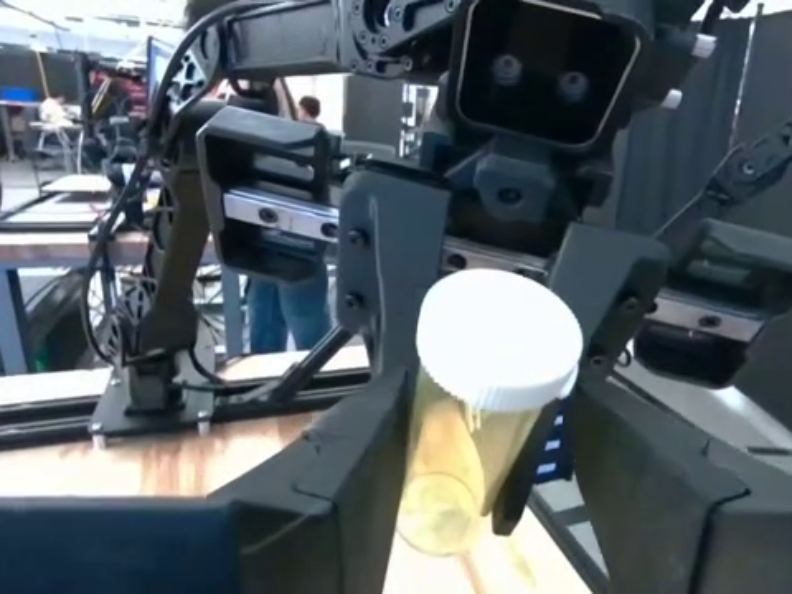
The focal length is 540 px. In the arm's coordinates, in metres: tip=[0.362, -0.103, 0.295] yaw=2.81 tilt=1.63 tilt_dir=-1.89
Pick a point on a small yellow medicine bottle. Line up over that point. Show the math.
Small yellow medicine bottle: at (500, 337)
Going straight down, the gripper lands at: (496, 394)
Error right in the image: about -0.001 m
Error up in the image: about -0.010 m, after correcting for the viewing angle (in raw pixels, the point is above the landing spot)
Image right, in the arm's axes = (cos(yaw), sin(yaw)) = (cos(2.81), sin(2.81)) = (-0.946, 0.326)
Image up, in the arm's axes = (-sin(yaw), cos(yaw)) = (-0.326, -0.946)
Move = error right * image right + error up * image up = -0.001 * (-0.946, 0.326) + (-0.010) * (-0.326, -0.946) = (0.004, 0.009) m
Goal = tip + move = (0.362, -0.103) + (0.004, 0.009) = (0.366, -0.094) m
Length of the move = sqrt(0.004^2 + 0.009^2) = 0.010 m
Lined up already (within 0.02 m)? 0.010 < 0.02, so yes
